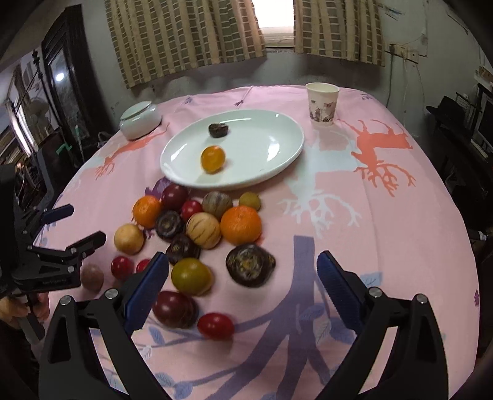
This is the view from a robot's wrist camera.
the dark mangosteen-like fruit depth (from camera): 172 mm
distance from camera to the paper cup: 317 mm
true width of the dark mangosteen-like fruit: 47 mm
